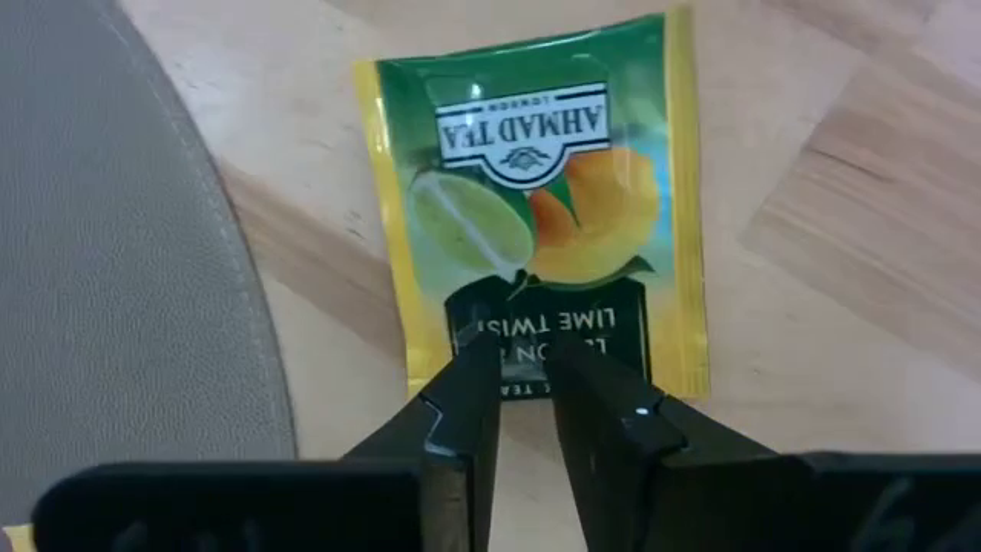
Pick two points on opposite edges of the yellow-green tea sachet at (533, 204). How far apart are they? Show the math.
Real size ≈ 7.3 cm
Edge pixels: (523, 44), (545, 394)
Apparent size = sqrt((545 - 523)^2 + (394 - 44)^2) = 351 px
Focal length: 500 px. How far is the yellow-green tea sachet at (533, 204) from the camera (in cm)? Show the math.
Depth = focal length * real size / apparent size = 500 * 7.3 / 351 = 10.4 cm
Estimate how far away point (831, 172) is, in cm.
9.5
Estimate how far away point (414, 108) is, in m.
0.105
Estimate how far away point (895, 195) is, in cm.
9.3
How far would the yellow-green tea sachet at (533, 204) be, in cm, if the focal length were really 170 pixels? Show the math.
Depth = focal length * real size / apparent size = 170 * 7.3 / 351 = 3.5 cm
